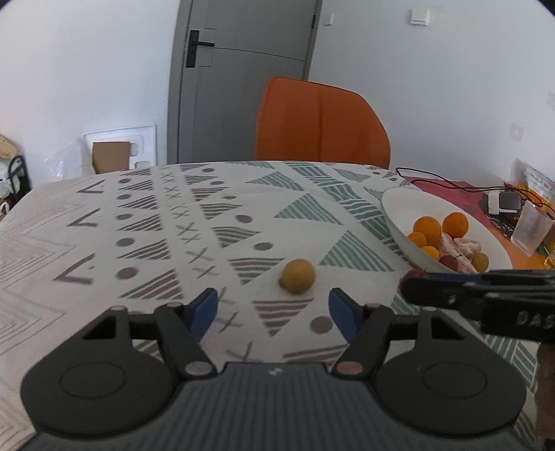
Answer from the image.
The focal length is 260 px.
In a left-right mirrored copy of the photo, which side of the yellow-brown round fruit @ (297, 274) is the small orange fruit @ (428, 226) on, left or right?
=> left
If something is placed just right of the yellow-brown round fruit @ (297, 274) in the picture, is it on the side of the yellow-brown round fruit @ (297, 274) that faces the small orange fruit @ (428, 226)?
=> yes
